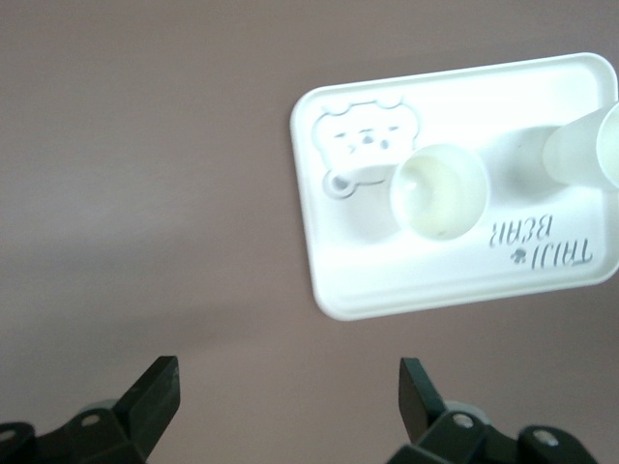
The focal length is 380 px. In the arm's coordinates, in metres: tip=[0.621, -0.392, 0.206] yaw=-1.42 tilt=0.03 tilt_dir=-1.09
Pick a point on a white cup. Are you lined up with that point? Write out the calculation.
White cup: pixel (581, 150)
Going straight down, the gripper lands at: (296, 282)
Error right in the image ≈ 0.237 m
Error up in the image ≈ 0.118 m
Image right, in the arm's axes = (cos(yaw), sin(yaw)) = (cos(-1.42), sin(-1.42)) = (0.150, -0.989)
Image up, in the arm's axes = (-sin(yaw), cos(yaw)) = (0.989, 0.150)
Move = error right × image right + error up × image up = 0.237 × (0.150, -0.989) + 0.118 × (0.989, 0.150) = (0.152, -0.217) m
Goal = tip + move = (0.621, -0.392) + (0.152, -0.217) = (0.773, -0.609) m
Distance to move = √(0.152² + (-0.217)²) = 0.265 m
Lined up (within 0.02 m)? 0.265 ≥ 0.02, so no
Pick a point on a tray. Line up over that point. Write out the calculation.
Tray: pixel (545, 236)
Going straight down, the gripper lands at: (296, 282)
Error right in the image ≈ 0.249 m
Error up in the image ≈ 0.042 m
Image right, in the arm's axes = (cos(yaw), sin(yaw)) = (cos(-1.42), sin(-1.42)) = (0.150, -0.989)
Image up, in the arm's axes = (-sin(yaw), cos(yaw)) = (0.989, 0.150)
Move = error right × image right + error up × image up = 0.249 × (0.150, -0.989) + 0.042 × (0.989, 0.150) = (0.079, -0.240) m
Goal = tip + move = (0.621, -0.392) + (0.079, -0.240) = (0.700, -0.632) m
Distance to move = √(0.079² + (-0.240)²) = 0.253 m
Lined up before moving (within 0.02 m)? 0.253 ≥ 0.02, so no
